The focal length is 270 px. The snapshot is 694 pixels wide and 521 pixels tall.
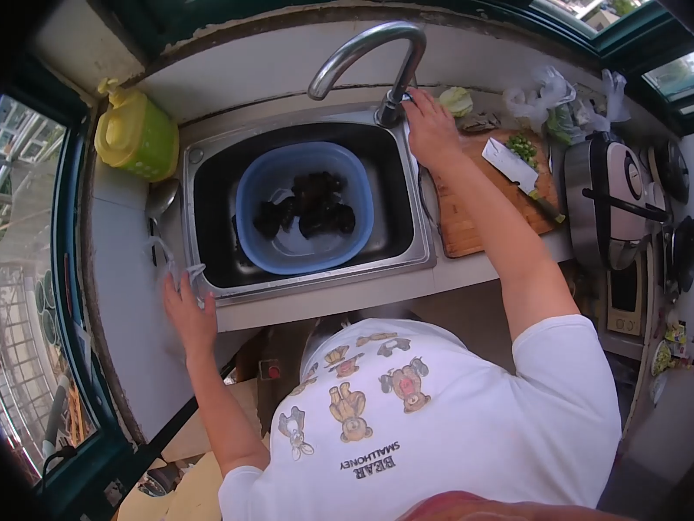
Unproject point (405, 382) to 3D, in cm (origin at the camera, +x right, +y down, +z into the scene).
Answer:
(5.7, 12.3, 24.5)

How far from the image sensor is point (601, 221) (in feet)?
1.28

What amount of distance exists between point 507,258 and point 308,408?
31.3 cm

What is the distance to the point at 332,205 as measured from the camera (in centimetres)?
69.7

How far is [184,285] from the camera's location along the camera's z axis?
0.41 meters

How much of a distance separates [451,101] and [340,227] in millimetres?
414

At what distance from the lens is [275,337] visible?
48.42 inches

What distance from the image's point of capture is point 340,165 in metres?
0.66

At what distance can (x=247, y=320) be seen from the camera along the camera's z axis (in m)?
0.51

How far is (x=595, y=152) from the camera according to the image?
0.38 meters

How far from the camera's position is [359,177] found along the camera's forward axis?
61.9 cm

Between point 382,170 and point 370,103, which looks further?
point 382,170

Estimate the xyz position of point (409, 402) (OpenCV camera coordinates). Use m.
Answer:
(0.058, 0.138, 0.228)

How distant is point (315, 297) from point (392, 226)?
0.29 meters

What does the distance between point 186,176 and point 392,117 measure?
1.566ft

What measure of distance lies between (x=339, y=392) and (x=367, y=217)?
0.42 m

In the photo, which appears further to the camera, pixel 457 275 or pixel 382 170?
pixel 382 170

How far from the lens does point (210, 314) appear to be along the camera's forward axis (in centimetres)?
41.1

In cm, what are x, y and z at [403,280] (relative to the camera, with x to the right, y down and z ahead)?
(11.3, 4.1, 53.0)

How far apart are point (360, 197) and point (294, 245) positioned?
8.25 inches
